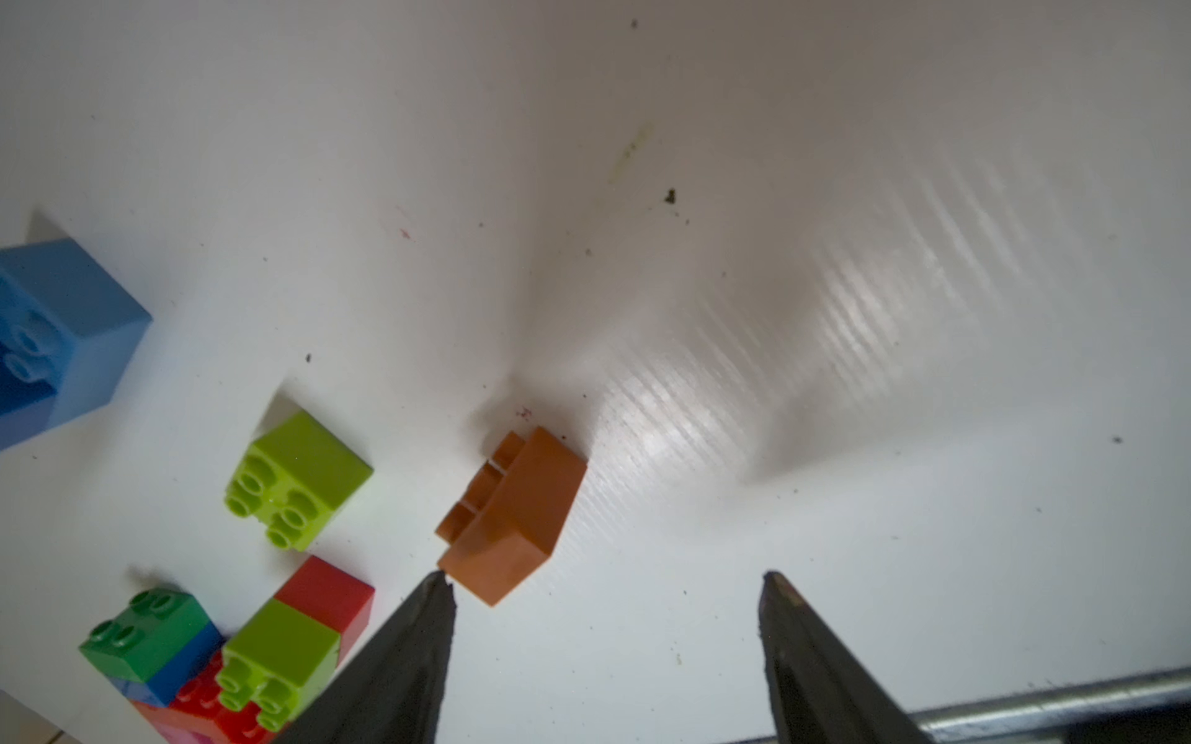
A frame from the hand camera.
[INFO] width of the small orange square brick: 1.1 inches
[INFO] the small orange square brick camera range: 4.0 inches
